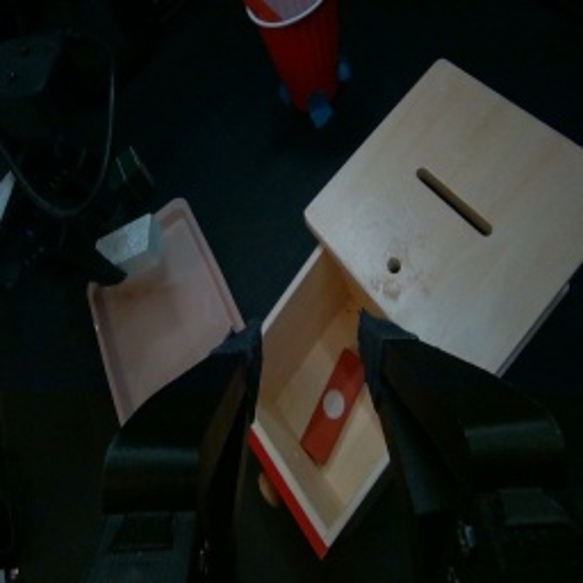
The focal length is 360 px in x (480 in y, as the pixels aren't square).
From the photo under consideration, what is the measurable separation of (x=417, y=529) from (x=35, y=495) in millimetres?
415

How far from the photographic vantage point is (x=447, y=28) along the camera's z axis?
418 mm

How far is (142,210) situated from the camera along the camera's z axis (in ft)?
1.494

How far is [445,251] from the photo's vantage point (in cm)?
22.0

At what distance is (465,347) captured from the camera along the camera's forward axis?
7.83 inches

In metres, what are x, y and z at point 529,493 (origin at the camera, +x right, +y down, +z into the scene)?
(0.047, 0.030, 0.071)

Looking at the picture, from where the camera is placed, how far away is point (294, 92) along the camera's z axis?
1.346ft

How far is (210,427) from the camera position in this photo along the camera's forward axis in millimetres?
77

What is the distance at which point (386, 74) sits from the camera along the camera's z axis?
42.2cm

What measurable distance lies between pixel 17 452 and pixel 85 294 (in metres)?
0.145

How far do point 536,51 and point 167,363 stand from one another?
460mm

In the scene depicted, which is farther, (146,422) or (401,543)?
(401,543)

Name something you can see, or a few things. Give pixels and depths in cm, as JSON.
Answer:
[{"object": "drawer", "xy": [363, 449], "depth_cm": 29.2}]

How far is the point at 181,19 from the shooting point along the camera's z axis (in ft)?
1.916

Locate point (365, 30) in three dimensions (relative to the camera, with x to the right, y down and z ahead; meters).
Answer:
(0.092, -0.248, 0.454)

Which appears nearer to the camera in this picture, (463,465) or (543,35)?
(463,465)

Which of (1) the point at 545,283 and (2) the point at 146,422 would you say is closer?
(2) the point at 146,422

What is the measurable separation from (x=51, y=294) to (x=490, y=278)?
0.492 metres
